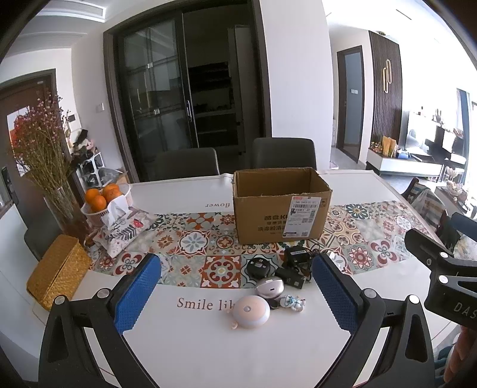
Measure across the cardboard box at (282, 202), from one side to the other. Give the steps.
Physical span ≈ 20.7 cm
Edges: (281, 168), (285, 241)
Apparent span = √((285 − 281)² + (241 − 168)²) = 73 px
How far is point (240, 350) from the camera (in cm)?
25.9
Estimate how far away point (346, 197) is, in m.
0.63
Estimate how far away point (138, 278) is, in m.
0.08
